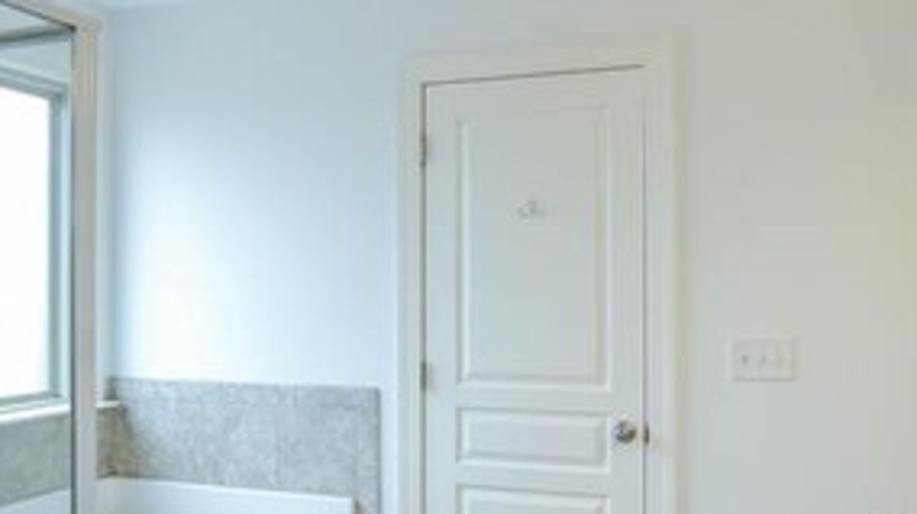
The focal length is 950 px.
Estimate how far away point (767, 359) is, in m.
2.789
